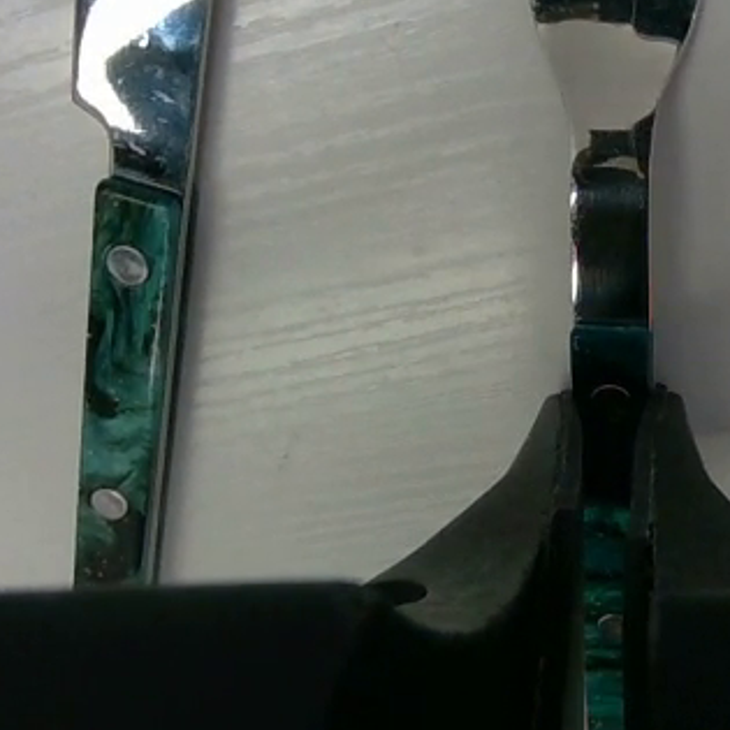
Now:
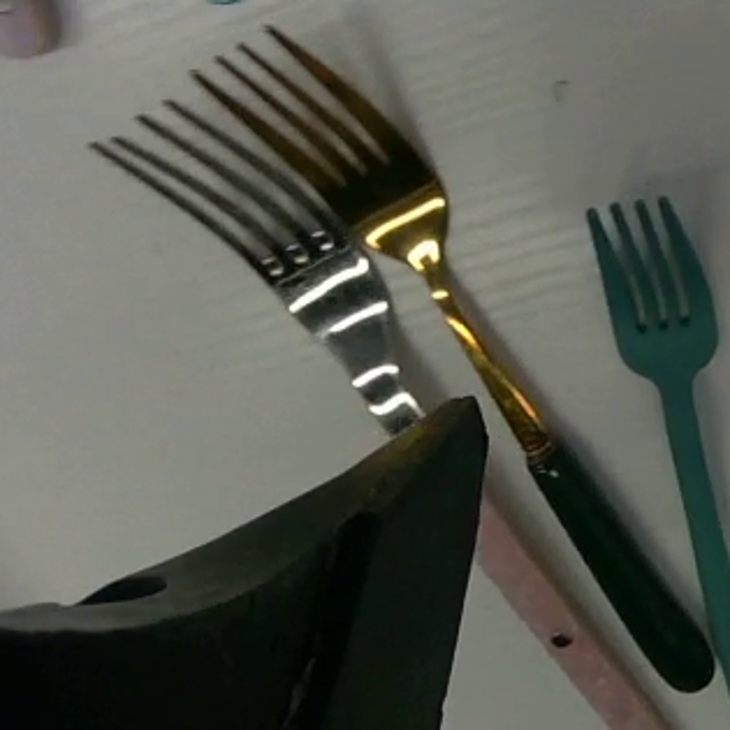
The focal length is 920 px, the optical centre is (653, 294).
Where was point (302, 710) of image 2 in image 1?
on the gripper
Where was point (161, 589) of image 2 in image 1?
on the gripper
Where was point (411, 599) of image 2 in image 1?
on the gripper
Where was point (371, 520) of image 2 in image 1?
on the gripper
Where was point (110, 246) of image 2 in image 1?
out of view
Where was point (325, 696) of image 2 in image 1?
on the gripper
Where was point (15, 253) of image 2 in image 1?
out of view
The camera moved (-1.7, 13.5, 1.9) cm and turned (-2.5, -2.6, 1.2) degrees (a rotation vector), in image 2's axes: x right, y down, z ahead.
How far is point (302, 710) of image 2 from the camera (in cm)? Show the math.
Same point in image 1: it moves with the camera, so can't triangulate
Depth by eye ≈ 7.0 cm
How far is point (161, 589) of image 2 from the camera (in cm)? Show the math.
Same point in image 1: it moves with the camera, so can't triangulate
Depth by eye ≈ 7.4 cm
